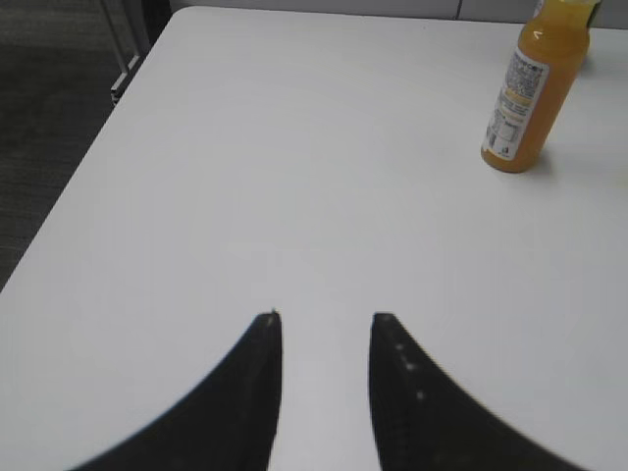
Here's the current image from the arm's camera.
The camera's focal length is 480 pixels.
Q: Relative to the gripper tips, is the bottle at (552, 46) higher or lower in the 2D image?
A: higher
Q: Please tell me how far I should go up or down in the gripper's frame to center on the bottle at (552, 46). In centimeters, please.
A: up by 6.8
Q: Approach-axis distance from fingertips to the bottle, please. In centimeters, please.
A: 29.9
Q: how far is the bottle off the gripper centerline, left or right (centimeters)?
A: right by 17.8
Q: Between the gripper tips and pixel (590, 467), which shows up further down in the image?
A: pixel (590, 467)
